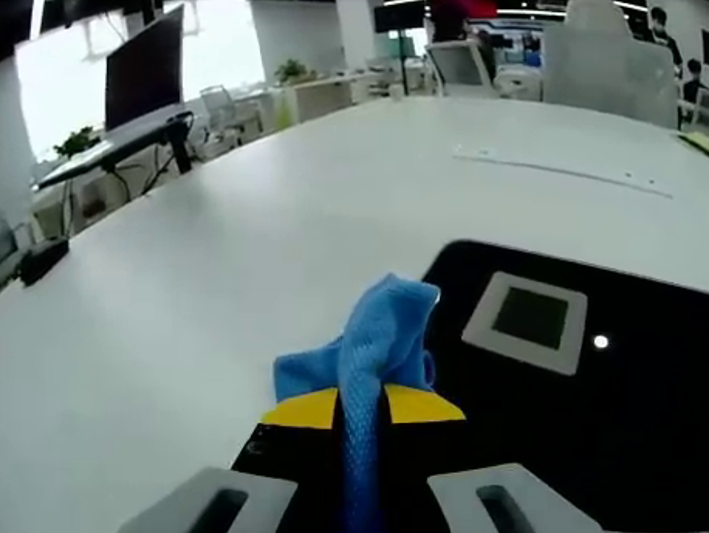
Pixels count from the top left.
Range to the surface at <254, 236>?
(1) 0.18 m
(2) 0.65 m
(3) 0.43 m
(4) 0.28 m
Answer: 4
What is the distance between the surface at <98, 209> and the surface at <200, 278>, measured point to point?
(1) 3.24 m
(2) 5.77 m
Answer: 1
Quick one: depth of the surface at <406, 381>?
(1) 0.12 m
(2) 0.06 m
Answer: 1
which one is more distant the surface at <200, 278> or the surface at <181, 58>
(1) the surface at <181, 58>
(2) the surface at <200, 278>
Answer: 1
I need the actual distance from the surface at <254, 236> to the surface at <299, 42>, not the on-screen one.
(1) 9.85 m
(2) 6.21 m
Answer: 2
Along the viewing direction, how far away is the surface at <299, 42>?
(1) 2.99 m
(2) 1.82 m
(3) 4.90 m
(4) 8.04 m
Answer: 3
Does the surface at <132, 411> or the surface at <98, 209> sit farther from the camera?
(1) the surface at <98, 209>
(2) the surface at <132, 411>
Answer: 1
